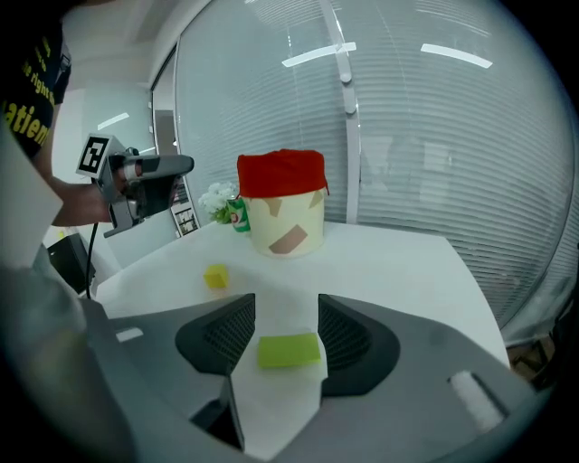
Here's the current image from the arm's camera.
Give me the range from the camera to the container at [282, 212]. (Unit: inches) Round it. 9 in
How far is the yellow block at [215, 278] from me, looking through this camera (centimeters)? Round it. 20 cm
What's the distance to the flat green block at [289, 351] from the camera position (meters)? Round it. 0.11 m
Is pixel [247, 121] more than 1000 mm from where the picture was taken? Nope
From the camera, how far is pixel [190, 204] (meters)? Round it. 0.96 m
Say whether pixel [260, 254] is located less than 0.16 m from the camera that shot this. Nope
